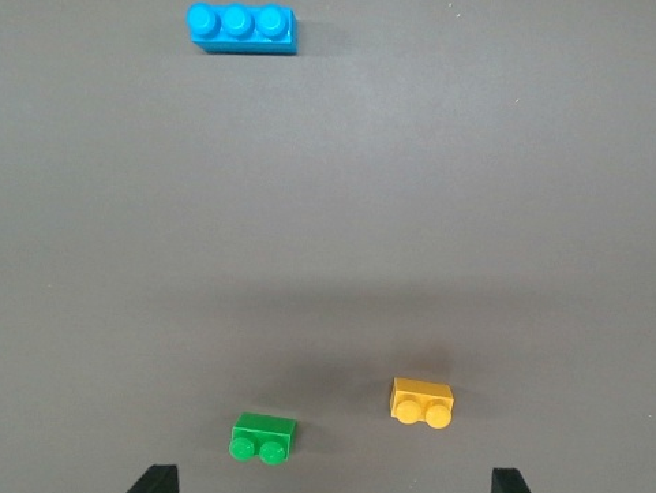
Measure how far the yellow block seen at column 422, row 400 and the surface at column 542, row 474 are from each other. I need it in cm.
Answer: 18.3 cm
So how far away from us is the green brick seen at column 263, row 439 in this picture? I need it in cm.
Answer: 55.6 cm
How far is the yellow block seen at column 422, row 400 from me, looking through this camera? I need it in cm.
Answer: 54.1 cm
